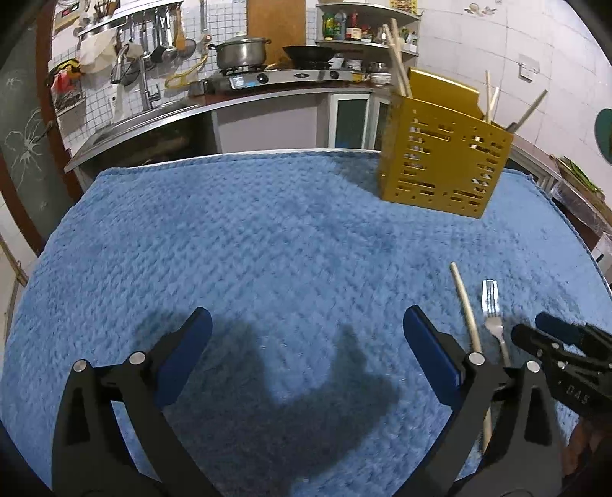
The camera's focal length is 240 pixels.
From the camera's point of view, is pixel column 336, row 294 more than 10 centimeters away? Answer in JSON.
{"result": true}
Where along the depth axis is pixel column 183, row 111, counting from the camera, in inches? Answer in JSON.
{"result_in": 27.1}
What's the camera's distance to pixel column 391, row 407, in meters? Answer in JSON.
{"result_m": 0.118}
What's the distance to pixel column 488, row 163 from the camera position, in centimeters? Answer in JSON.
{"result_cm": 20.8}
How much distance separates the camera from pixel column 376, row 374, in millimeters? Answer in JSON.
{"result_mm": 135}
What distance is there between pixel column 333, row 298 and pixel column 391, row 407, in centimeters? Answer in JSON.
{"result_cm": 9.4}
